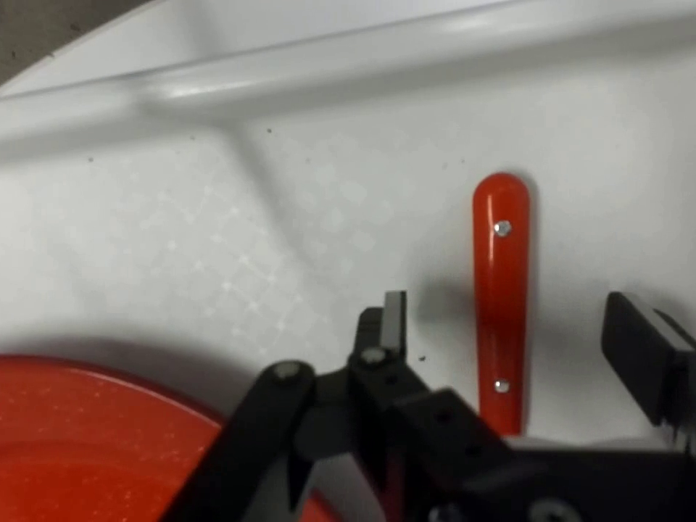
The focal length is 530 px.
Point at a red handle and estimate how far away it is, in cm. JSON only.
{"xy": [500, 290], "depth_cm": 17.2}
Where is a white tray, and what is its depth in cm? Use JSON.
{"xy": [668, 182], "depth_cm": 17.1}
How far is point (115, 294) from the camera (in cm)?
18.7
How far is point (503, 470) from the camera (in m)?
0.08
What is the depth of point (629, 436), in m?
0.19
